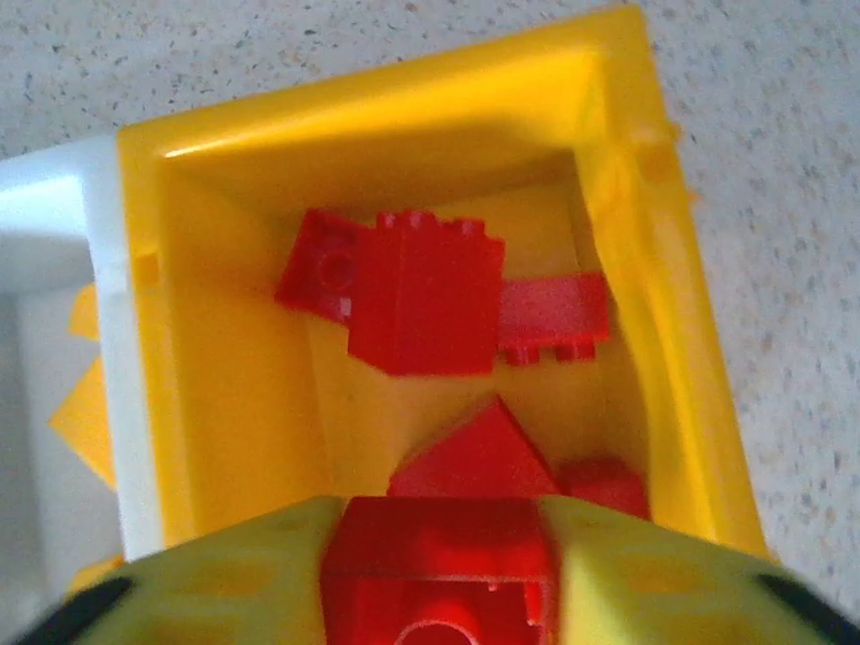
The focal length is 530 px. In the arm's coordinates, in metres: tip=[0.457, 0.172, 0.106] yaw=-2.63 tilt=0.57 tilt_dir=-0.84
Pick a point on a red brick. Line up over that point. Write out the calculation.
Red brick: at (437, 544)
Spot straight below the gripper: (439, 523)
Error right in the picture ≈ 0.002 m
Error up in the picture ≈ 0.001 m
Picture right, in the arm's axes = (cos(yaw), sin(yaw)) = (cos(-2.63), sin(-2.63)) = (-0.872, -0.490)
Picture up, in the arm's axes = (-sin(yaw), cos(yaw)) = (0.490, -0.872)
Move = error right · picture right + error up · picture up = 0.002 · (-0.872, -0.490) + 0.001 · (0.490, -0.872) = (-0.001, -0.002) m
Goal = tip + move = (0.457, 0.172) + (-0.001, -0.002) = (0.456, 0.170) m
Length of the move = √((-0.001)² + (-0.002)²) = 0.002 m
Already lined up (within 0.02 m)? 0.002 < 0.02, so yes
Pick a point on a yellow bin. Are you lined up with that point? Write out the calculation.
Yellow bin: at (376, 114)
Spot straight below the gripper: (439, 523)
Error right in the picture ≈ -0.016 m
Error up in the picture ≈ 0.084 m
Picture right, in the arm's axes = (cos(yaw), sin(yaw)) = (cos(-2.63), sin(-2.63)) = (-0.872, -0.490)
Picture up, in the arm's axes = (-sin(yaw), cos(yaw)) = (0.490, -0.872)
Move = error right · picture right + error up · picture up = -0.016 · (-0.872, -0.490) + 0.084 · (0.490, -0.872) = (0.055, -0.065) m
Goal = tip + move = (0.457, 0.172) + (0.055, -0.065) = (0.512, 0.107) m
Length of the move = √(0.055² + (-0.065)²) = 0.085 m
Lined up (within 0.02 m)? 0.085 ≥ 0.02, so no
